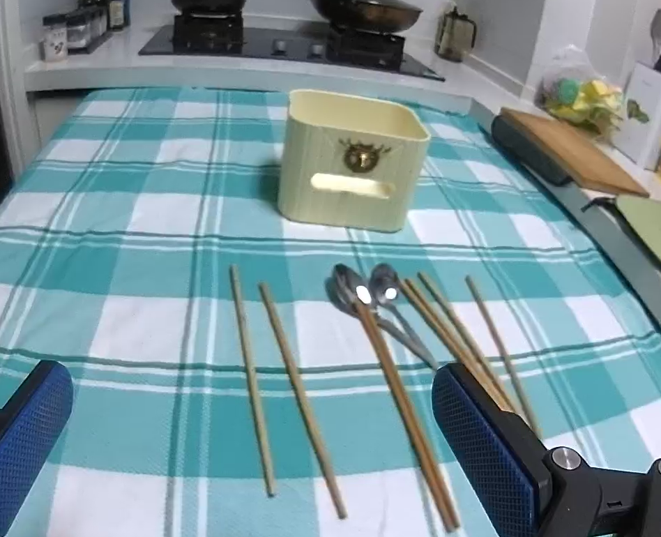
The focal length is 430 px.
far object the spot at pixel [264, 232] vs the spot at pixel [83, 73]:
spot at pixel [83, 73]
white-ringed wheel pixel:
can't see any white-ringed wheel
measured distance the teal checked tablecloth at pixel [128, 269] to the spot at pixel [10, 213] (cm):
20
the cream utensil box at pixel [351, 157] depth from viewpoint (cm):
46
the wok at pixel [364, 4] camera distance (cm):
91
